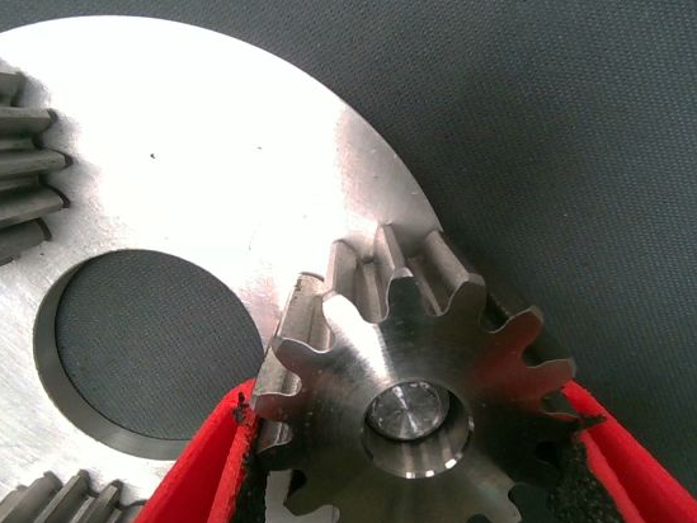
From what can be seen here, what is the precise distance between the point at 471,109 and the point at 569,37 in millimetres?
24

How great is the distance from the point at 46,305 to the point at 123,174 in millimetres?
37

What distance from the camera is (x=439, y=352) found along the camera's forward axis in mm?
69

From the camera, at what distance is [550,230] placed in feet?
0.342

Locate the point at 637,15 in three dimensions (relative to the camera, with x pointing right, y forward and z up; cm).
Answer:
(5.7, 9.4, 4.9)

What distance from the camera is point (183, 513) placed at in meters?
0.066

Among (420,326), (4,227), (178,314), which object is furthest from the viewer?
(178,314)

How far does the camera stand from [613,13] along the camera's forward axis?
0.308 feet

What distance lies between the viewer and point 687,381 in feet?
0.374

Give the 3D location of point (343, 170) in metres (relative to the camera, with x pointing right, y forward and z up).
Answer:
(-0.001, 0.096, 0.018)

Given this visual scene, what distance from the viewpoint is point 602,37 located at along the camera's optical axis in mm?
95

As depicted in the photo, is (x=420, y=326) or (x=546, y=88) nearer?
(x=420, y=326)

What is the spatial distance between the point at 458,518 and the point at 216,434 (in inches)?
1.61

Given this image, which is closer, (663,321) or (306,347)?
(306,347)

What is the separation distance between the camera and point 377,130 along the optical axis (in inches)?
3.85

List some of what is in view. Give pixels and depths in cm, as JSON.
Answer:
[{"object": "larger gear", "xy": [410, 410], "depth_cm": 7.7}]

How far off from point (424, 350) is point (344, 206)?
0.126 ft

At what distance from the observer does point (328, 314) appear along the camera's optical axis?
7.0 cm
